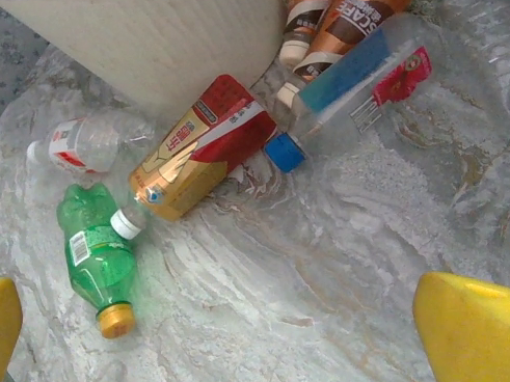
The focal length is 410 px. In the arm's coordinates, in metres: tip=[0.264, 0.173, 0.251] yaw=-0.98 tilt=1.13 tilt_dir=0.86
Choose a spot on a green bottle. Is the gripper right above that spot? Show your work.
Green bottle: at (100, 256)
Where the gripper would land: (396, 377)
Error right in the picture ≈ -0.221 m
Error up in the picture ≈ 0.105 m
Picture right, in the arm's axes = (cos(yaw), sin(yaw)) = (cos(-0.98), sin(-0.98)) = (0.557, -0.830)
Picture up, in the arm's axes = (-sin(yaw), cos(yaw)) = (0.830, 0.557)
Move = error right * picture right + error up * picture up = -0.221 * (0.557, -0.830) + 0.105 * (0.830, 0.557) = (-0.036, 0.242) m
New position = tip + move = (0.264, 0.173) + (-0.036, 0.242) = (0.228, 0.415) m
Length of the move = sqrt((-0.036)^2 + 0.242^2) = 0.245 m
Lined up (within 0.02 m)? 0.245 >= 0.02, so no
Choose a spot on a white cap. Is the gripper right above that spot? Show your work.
White cap: at (121, 224)
Where the gripper would land: (396, 377)
Error right in the picture ≈ -0.208 m
Error up in the picture ≈ 0.136 m
Picture right, in the arm's axes = (cos(yaw), sin(yaw)) = (cos(-0.98), sin(-0.98)) = (0.557, -0.830)
Picture up, in the arm's axes = (-sin(yaw), cos(yaw)) = (0.830, 0.557)
Move = error right * picture right + error up * picture up = -0.208 * (0.557, -0.830) + 0.136 * (0.830, 0.557) = (-0.003, 0.248) m
New position = tip + move = (0.264, 0.173) + (-0.003, 0.248) = (0.261, 0.421) m
Length of the move = sqrt((-0.003)^2 + 0.248^2) = 0.248 m
Lined up (within 0.02 m)? 0.248 >= 0.02, so no
